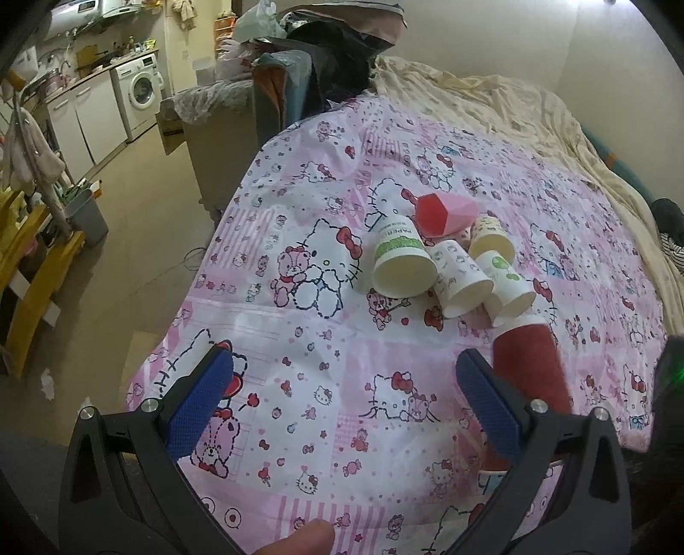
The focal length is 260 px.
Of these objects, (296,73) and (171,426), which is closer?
(171,426)

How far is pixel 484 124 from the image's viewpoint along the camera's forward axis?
32.62 inches

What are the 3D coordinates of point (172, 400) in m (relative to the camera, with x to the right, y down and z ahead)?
(-0.056, 0.042, 0.066)

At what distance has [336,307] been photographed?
0.910ft

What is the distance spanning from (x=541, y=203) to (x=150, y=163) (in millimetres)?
2106

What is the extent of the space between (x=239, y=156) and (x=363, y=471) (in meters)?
0.804

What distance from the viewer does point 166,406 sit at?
0.062 m

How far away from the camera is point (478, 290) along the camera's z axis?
0.858 feet

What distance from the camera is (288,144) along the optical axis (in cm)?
41.9

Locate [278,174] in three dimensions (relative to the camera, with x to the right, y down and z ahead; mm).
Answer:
(-106, -162, 400)

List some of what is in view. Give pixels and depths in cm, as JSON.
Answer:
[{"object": "cream sheet", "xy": [513, 111], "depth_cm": 95.4}, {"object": "pink Hello Kitty cloth", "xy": [299, 341], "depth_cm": 24.3}, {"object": "floor", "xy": [141, 255], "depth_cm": 90.4}]

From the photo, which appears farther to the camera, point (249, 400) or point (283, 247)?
point (283, 247)

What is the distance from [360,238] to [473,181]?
33.6cm

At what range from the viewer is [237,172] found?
29.54 inches

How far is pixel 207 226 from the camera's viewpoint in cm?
102.3

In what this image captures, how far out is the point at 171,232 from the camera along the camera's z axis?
991 millimetres

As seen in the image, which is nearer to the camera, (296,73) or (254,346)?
(254,346)

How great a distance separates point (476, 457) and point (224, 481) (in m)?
0.226
